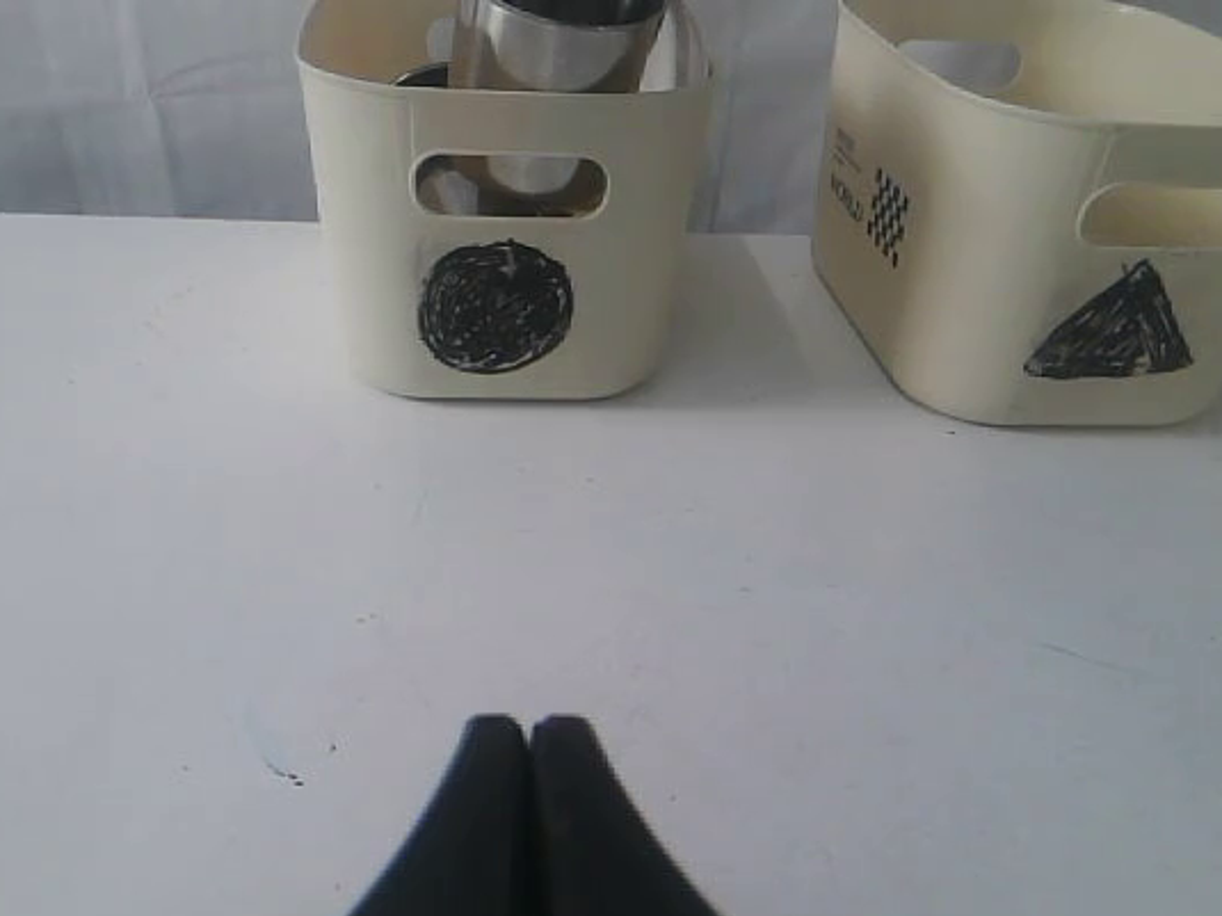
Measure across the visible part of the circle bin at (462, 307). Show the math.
Real size ≈ 15.4 cm
Opposite edges: (320, 199), (690, 199)
Size in pixels = 690 − 320 = 370 px
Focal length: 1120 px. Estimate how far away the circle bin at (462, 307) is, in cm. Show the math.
Depth = focal length × real size / size in pixels = 1120 × 15.4 / 370 = 46.6 cm
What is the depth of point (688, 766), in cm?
33.9
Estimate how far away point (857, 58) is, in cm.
55.8
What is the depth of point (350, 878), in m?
0.30
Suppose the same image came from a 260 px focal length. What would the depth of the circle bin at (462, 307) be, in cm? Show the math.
Depth = focal length × real size / size in pixels = 260 × 15.4 / 370 = 10.8 cm
